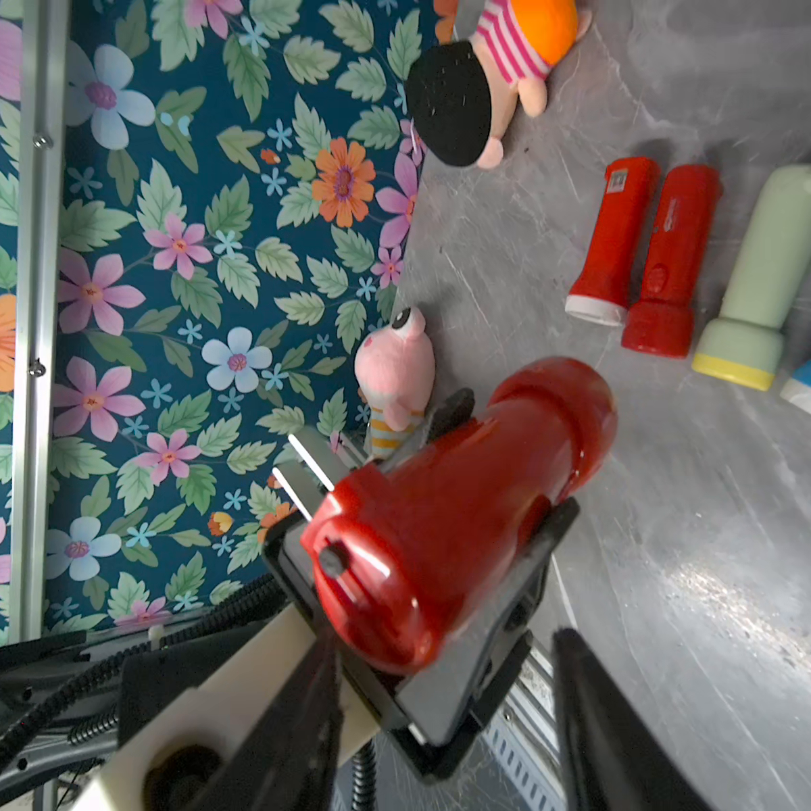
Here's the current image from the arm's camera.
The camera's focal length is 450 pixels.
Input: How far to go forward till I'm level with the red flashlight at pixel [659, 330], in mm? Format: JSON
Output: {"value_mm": 232}
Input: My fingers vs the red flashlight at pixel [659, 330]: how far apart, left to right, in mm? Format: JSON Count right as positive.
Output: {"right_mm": 149}
